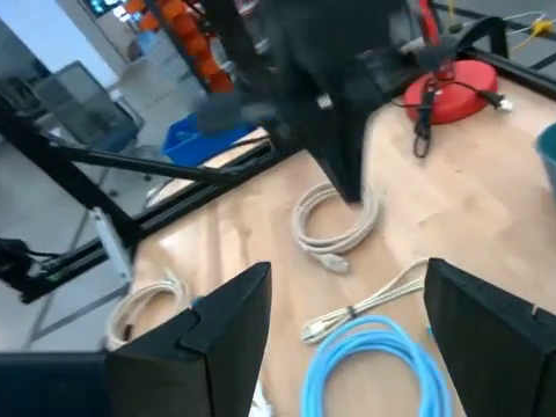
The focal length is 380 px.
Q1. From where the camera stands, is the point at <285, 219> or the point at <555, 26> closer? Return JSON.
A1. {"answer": "point at <285, 219>"}

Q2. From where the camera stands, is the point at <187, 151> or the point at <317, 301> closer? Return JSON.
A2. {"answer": "point at <317, 301>"}

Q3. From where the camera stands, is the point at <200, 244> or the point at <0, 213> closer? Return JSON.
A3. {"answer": "point at <200, 244>"}

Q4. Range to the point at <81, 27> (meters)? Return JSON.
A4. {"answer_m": 4.64}

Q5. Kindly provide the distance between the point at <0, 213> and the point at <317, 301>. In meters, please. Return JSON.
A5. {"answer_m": 4.97}

